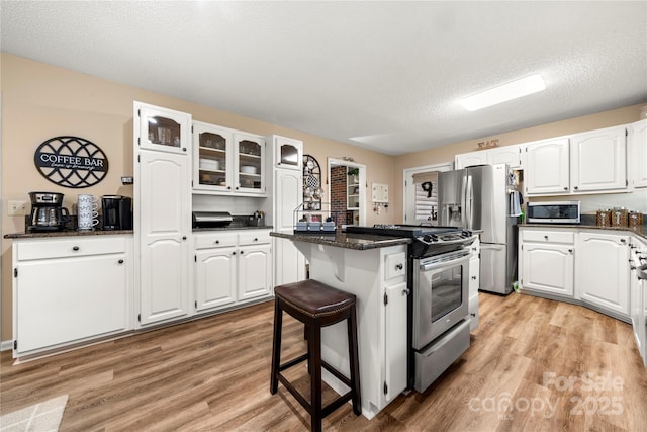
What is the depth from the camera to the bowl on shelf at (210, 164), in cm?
302.9
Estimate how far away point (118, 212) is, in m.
2.37
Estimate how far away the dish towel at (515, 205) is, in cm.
355.9
